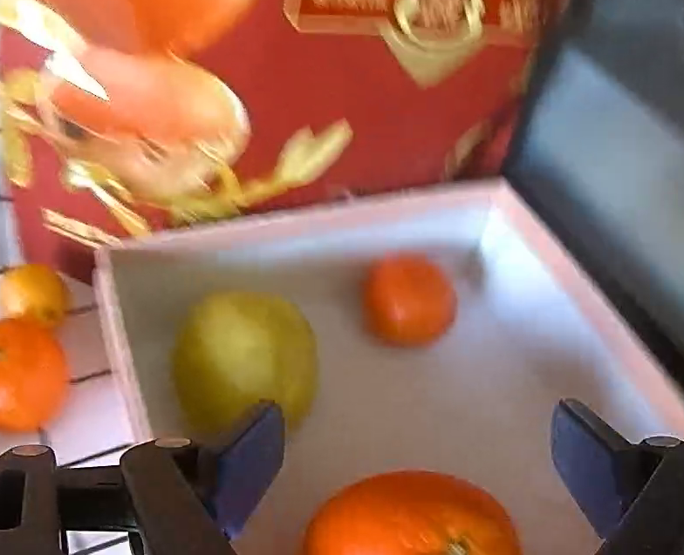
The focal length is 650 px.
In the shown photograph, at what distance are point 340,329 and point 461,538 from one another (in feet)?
0.504

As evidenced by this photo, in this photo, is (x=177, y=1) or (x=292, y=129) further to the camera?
(x=292, y=129)

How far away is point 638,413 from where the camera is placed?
260mm

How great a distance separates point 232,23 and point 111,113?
0.061 m

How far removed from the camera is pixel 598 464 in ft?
0.341

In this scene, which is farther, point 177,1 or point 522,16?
point 522,16

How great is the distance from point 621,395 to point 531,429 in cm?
4.9

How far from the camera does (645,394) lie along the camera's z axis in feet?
0.836

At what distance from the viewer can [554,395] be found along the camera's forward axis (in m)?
0.312

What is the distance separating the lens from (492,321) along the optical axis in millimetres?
340

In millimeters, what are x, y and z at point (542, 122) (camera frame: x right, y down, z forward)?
(113, -88, 352)

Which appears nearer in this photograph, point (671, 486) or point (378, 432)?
point (671, 486)

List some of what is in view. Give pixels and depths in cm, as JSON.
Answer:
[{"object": "white box", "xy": [118, 327], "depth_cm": 22.1}, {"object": "small mandarin", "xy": [408, 300], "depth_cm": 30.1}, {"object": "yellow-green fruit", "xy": [246, 359], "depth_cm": 23.7}]

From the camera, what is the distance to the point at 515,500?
0.271 metres

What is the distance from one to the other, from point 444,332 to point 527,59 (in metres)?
0.134

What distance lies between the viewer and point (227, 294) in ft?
0.831

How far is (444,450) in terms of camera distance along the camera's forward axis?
285mm

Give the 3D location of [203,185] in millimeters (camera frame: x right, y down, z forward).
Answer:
(-57, -37, 263)
